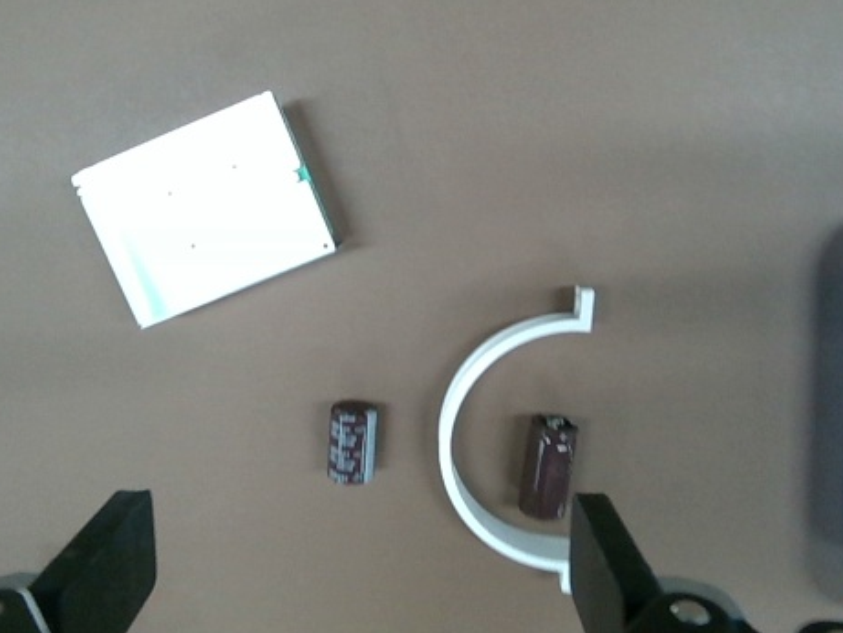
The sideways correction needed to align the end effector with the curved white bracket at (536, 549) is 9.5 cm to the right.
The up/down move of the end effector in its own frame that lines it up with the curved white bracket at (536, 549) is 14.9 cm down.
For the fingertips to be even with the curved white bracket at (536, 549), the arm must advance 28.3 cm.
